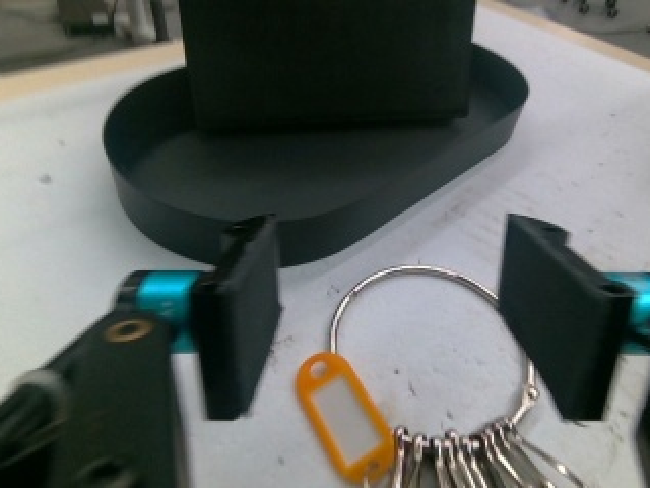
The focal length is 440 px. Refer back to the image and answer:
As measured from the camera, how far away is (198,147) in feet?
0.887

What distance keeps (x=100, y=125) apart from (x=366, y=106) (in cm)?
16.7

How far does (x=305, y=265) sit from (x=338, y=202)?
49mm

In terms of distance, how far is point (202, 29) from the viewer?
0.818 ft

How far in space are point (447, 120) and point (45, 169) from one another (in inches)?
10.13

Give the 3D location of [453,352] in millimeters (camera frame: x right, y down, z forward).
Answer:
(55, 46, 183)

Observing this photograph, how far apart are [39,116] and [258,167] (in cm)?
14.1

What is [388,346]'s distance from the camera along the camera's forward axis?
0.601ft

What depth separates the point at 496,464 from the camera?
0.145 metres

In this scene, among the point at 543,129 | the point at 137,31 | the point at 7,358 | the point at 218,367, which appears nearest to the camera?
the point at 218,367

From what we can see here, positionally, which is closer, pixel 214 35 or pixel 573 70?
pixel 214 35

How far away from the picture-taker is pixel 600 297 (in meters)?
0.070

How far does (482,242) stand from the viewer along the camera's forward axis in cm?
23.2

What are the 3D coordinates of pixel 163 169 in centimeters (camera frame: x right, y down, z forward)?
(-9.0, -4.2, 25.3)

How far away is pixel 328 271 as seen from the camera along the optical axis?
0.689 ft

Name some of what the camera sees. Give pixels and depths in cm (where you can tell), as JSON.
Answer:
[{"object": "ring", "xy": [419, 269]}, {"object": "orange tag", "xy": [346, 415], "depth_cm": 16.0}]

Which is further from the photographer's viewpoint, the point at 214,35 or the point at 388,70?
the point at 388,70

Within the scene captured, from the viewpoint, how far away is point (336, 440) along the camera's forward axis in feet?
0.505
